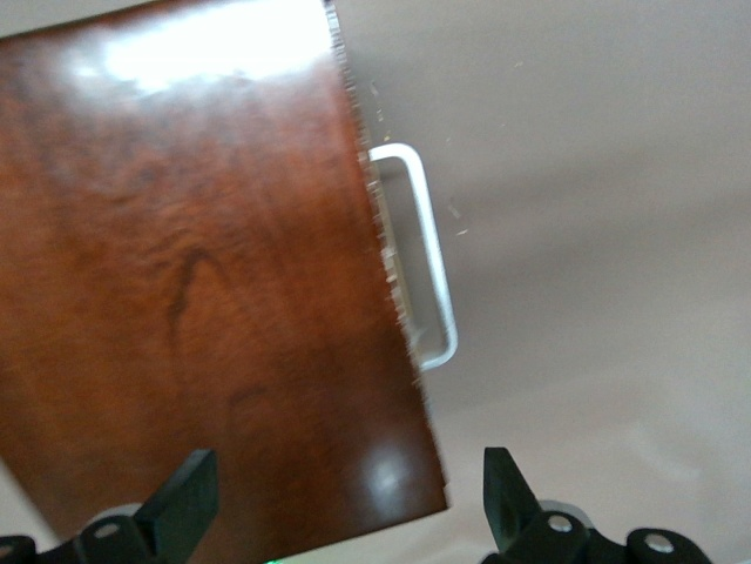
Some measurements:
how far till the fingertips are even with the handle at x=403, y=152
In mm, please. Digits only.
296
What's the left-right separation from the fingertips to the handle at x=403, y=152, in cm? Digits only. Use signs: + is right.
3.3
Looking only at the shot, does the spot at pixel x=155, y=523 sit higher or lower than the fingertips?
lower
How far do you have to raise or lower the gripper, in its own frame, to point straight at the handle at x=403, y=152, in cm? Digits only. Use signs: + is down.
-16.9
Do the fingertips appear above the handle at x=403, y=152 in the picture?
no
